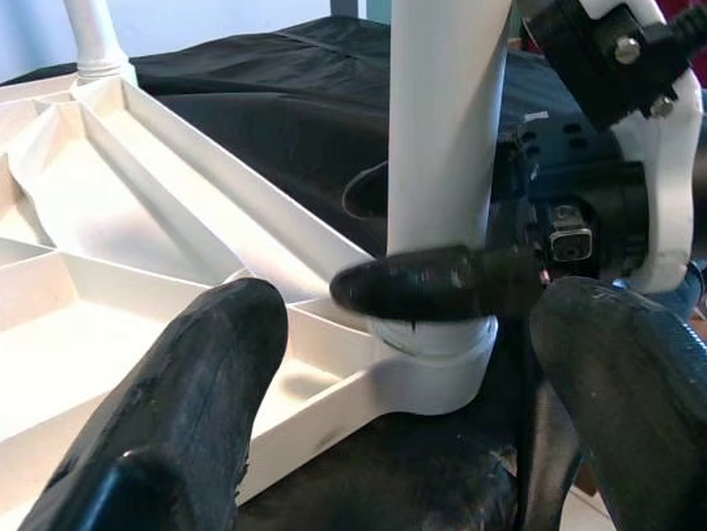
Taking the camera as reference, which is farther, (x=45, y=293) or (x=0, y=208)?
(x=0, y=208)

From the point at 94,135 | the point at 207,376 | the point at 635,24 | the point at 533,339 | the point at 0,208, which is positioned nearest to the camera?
the point at 207,376

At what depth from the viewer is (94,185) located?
0.353 meters

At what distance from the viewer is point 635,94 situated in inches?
5.78

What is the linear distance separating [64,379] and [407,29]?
0.600ft

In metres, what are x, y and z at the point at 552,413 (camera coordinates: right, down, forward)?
(0.076, 0.057, 0.204)

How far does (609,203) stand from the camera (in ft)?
0.538

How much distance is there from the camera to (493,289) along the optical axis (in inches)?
6.71

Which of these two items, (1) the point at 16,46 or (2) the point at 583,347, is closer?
(2) the point at 583,347

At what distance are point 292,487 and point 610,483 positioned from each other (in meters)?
0.134

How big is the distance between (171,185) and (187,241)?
0.239ft

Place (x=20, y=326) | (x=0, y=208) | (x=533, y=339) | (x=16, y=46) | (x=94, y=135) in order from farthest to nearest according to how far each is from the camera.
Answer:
(x=16, y=46) → (x=94, y=135) → (x=0, y=208) → (x=20, y=326) → (x=533, y=339)

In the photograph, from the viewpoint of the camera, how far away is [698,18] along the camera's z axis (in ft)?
0.447

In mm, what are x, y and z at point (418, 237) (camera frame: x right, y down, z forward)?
(23, -9, 188)

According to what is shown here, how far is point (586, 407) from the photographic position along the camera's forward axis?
8.2cm

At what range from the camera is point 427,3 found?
0.493 ft

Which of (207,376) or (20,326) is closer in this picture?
(207,376)

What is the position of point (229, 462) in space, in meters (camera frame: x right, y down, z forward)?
(-0.017, 0.027, 0.074)

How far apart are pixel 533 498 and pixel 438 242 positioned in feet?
0.308

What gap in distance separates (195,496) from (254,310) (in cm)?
3.4

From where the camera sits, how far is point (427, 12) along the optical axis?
5.96 inches

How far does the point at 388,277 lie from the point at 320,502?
80 millimetres

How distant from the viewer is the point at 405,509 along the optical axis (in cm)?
18.0
